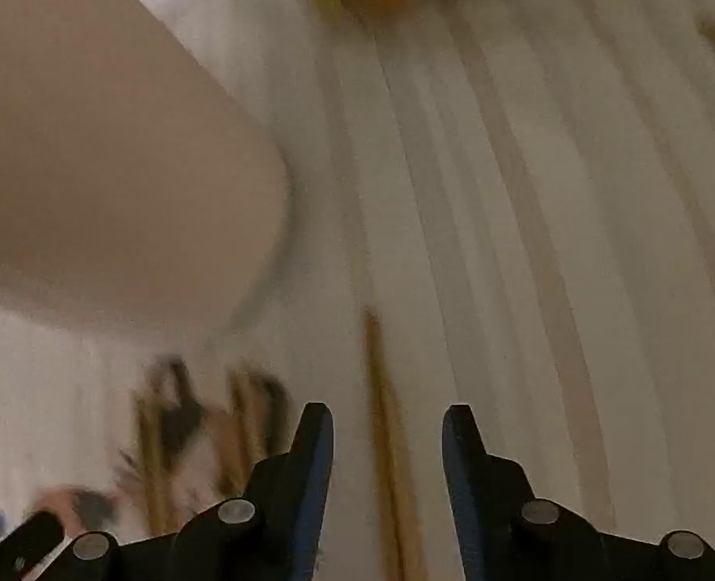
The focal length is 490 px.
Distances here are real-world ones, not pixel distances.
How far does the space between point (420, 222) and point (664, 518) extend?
0.535ft

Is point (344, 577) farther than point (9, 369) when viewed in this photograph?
No

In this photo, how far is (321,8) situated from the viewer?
26.2cm

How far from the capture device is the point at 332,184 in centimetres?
23.9

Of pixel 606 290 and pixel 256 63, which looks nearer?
pixel 606 290

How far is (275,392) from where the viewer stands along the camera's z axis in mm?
224

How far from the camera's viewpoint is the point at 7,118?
105mm

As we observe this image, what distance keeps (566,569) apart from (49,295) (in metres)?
0.17

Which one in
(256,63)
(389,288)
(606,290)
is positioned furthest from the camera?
(256,63)

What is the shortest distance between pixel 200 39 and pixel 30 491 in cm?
36.6

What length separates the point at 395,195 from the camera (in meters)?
0.22

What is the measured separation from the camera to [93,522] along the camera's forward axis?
0.25 meters

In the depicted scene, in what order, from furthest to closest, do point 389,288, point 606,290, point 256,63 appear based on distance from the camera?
point 256,63 → point 389,288 → point 606,290

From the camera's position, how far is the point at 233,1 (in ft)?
1.05

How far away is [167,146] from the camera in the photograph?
0.520 ft

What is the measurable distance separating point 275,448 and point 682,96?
253 millimetres

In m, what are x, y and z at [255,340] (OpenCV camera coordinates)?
(-0.050, 0.024, 0.234)

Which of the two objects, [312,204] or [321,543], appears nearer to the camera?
[321,543]

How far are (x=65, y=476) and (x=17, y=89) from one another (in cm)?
27.0

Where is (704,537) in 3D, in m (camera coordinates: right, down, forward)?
(0.133, 0.096, 0.135)

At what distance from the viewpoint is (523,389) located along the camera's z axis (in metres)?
0.18

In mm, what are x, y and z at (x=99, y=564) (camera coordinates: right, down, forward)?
(-42, 43, 61)

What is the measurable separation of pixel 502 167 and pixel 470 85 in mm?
50
